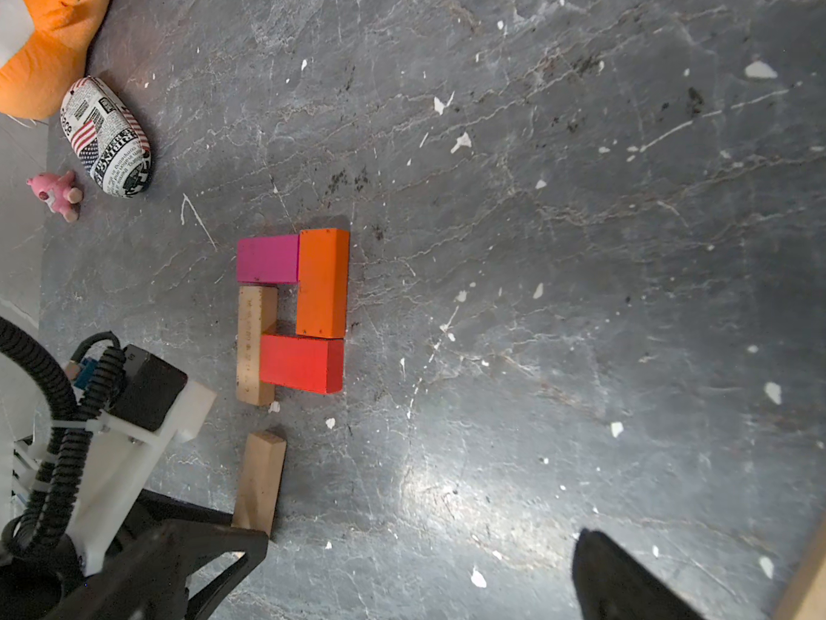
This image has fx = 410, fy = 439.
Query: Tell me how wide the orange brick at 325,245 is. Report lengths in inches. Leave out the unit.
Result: 1.2
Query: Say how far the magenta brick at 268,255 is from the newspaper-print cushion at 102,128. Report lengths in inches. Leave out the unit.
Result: 9.9
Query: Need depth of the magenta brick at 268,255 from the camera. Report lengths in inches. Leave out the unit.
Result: 10.5
